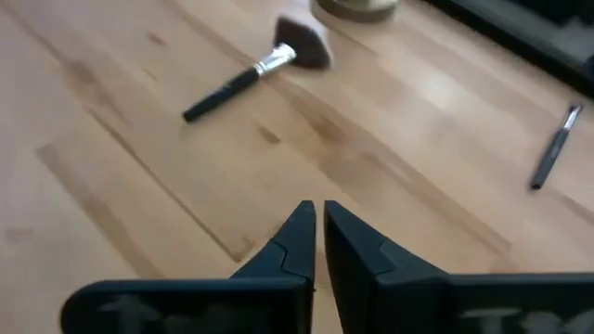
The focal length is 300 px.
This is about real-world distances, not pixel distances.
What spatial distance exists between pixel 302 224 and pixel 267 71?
0.207m

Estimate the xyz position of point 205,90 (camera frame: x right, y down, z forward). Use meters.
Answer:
(-0.075, -0.062, 0.253)

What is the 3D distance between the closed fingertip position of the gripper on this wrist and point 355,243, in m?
0.037

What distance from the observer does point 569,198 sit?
24.6 centimetres

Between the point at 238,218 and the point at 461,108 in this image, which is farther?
the point at 461,108

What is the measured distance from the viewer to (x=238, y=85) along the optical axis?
0.821 feet

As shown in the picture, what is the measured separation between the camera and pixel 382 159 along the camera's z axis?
24.2 centimetres

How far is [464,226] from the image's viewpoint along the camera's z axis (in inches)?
8.73

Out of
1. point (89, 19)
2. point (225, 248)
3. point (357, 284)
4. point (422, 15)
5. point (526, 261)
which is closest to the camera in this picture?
point (357, 284)

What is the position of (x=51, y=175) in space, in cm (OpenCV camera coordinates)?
(-16.4, 0.8, 20.1)

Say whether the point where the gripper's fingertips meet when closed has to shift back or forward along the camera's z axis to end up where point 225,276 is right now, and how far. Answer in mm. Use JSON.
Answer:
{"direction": "forward", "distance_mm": 76}

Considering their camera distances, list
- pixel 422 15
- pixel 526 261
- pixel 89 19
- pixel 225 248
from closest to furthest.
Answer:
pixel 225 248
pixel 526 261
pixel 89 19
pixel 422 15

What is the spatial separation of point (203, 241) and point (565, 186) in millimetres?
294

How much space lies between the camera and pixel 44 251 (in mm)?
179

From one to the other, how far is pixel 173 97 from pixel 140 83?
3.2 centimetres

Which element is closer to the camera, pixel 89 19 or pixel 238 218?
pixel 238 218

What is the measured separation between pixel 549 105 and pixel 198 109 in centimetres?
33.7

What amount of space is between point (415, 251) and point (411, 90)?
0.154m

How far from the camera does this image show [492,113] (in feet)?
0.929

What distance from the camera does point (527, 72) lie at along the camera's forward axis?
12.56 inches

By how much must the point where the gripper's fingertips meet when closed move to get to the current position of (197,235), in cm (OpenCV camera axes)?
(-7.4, 2.8, 8.6)

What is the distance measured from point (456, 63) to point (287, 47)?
0.179m

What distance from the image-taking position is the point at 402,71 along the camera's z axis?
0.296m

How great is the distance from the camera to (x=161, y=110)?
0.238 metres

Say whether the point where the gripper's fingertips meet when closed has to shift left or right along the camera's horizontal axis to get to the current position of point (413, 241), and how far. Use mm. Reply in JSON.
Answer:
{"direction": "right", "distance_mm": 73}

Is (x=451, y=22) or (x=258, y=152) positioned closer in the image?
(x=258, y=152)

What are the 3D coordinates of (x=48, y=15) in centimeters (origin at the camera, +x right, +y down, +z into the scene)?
(-22.4, -13.5, 27.2)
